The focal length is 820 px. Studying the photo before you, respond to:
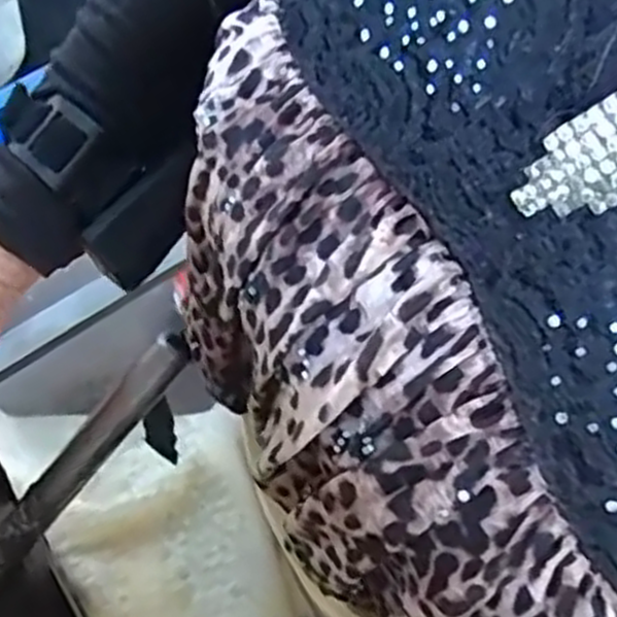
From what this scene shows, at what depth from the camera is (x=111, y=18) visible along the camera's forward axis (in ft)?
1.158

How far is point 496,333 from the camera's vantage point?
20.8cm

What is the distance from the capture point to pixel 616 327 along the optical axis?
198mm

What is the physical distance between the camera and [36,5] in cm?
89.1

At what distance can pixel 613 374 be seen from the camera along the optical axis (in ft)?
0.651

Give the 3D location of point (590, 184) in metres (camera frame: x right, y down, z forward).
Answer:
(0.063, -0.028, 0.192)

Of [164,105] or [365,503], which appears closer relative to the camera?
[365,503]

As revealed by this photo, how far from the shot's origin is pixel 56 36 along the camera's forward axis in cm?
91.5

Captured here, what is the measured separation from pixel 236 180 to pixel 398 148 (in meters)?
0.053

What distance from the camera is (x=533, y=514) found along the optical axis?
20.0 centimetres

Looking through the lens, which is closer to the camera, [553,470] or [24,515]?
[553,470]

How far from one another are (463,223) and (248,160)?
0.069m

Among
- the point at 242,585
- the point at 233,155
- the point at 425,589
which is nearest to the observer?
the point at 425,589

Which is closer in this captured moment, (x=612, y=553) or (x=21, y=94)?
(x=612, y=553)

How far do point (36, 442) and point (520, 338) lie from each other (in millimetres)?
551

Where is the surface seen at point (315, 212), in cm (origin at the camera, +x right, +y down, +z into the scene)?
(0.2, -2.7, 23.0)

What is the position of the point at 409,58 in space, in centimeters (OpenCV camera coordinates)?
(2.6, -6.7, 22.3)

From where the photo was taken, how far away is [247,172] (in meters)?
0.245

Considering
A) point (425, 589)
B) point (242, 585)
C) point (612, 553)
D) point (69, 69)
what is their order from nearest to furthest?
point (612, 553), point (425, 589), point (69, 69), point (242, 585)

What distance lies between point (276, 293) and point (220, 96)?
0.066 m

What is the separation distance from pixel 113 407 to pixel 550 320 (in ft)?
0.732

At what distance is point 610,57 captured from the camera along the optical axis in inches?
7.51

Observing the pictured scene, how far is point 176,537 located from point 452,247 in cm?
38.2
